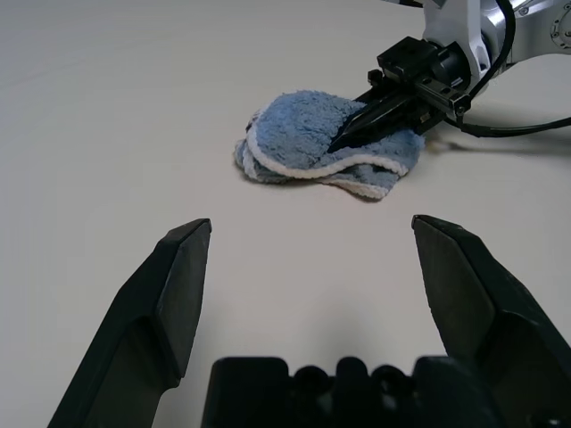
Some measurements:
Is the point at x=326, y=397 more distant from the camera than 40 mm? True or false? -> true
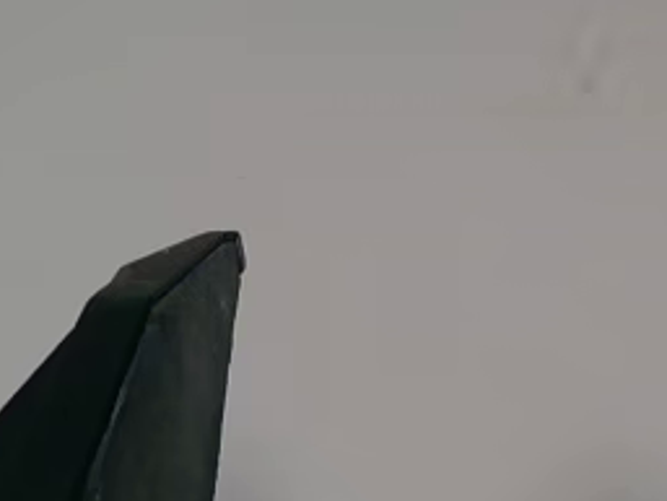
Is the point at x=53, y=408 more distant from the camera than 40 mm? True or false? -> true
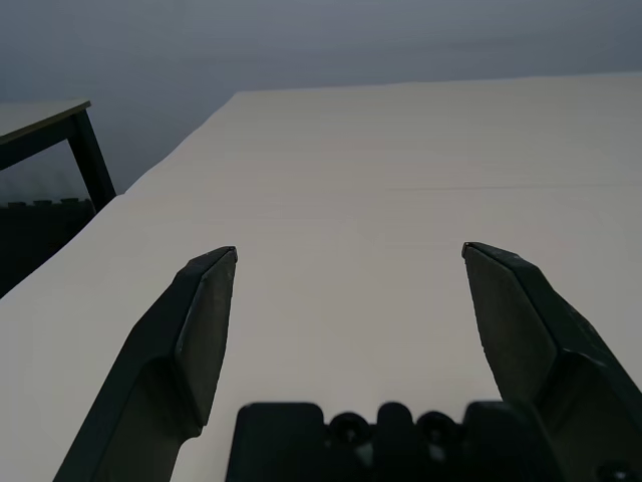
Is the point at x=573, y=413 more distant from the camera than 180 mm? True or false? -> false
